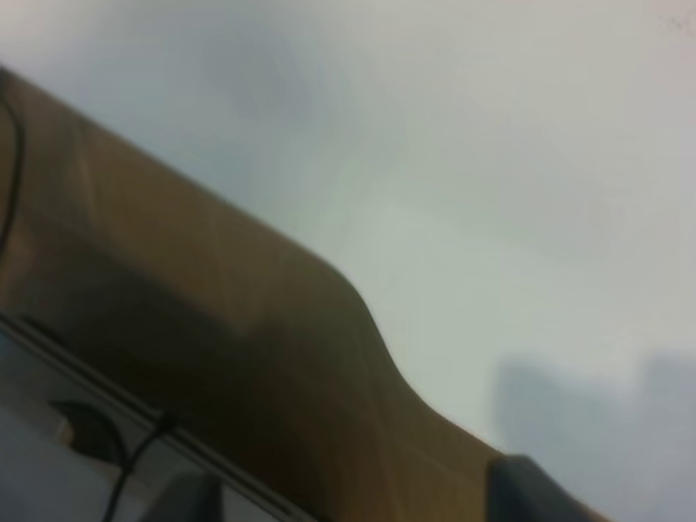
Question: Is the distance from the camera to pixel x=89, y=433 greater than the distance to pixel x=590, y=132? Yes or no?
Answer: Yes.

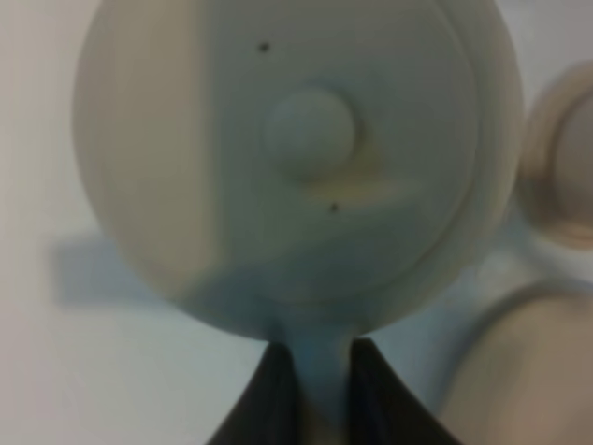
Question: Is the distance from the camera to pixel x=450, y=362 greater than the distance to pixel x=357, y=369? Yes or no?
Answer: Yes.

